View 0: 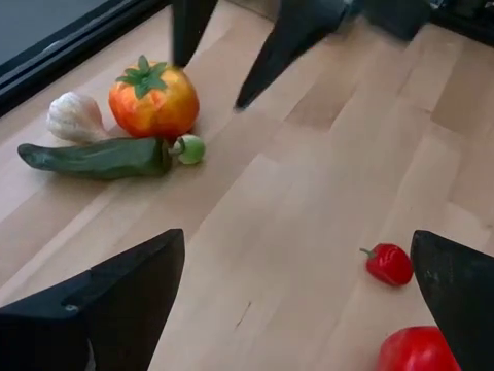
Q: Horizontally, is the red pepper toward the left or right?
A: right
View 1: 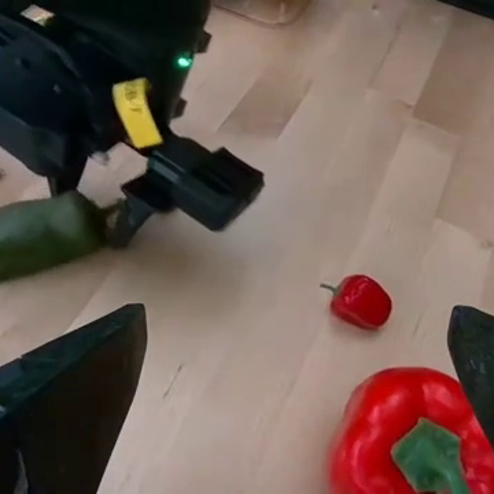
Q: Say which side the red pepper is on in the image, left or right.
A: right
